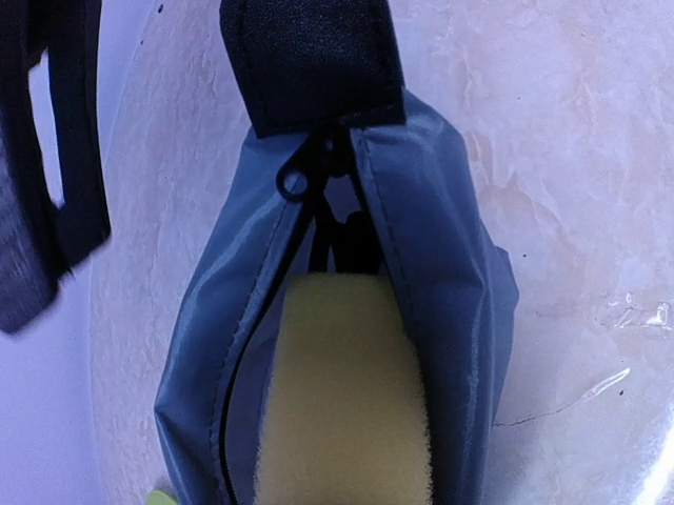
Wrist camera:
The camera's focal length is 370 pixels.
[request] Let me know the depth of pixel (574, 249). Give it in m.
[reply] 0.121 metres
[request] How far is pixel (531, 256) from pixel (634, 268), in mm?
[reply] 42 millimetres
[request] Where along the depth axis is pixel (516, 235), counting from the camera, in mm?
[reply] 135 millimetres
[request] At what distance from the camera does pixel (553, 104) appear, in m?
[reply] 0.126 metres
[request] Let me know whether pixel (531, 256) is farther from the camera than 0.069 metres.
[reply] yes
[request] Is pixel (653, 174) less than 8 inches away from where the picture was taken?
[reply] yes
